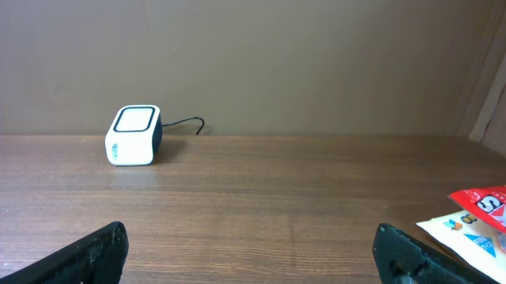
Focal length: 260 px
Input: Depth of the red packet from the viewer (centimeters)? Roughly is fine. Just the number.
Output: 28
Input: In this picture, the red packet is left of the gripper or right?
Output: right
